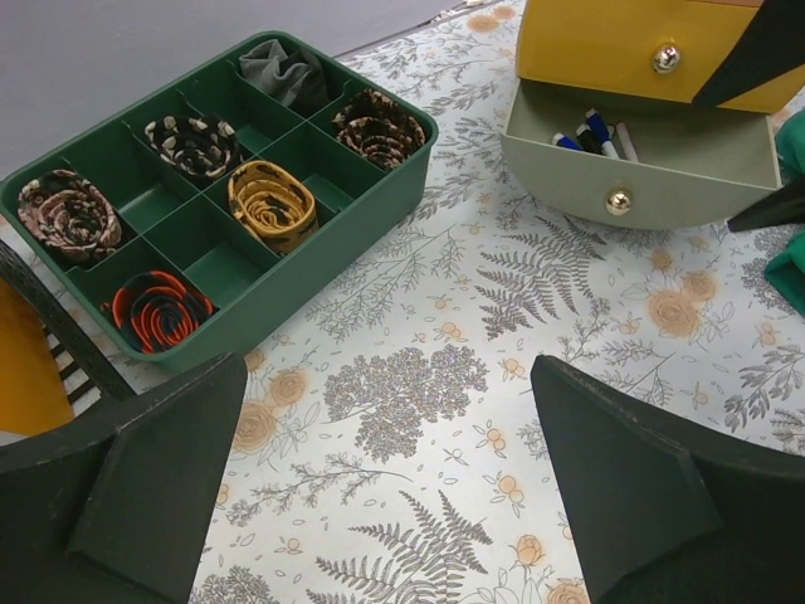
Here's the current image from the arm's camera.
How far is the grey drawer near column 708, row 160 laterally from where the fingertips are?
292 mm to the right.
Do we move right or left to line up with the blue-capped marker near column 596, row 122?
Right.
what depth is the grey drawer at
~451 mm.
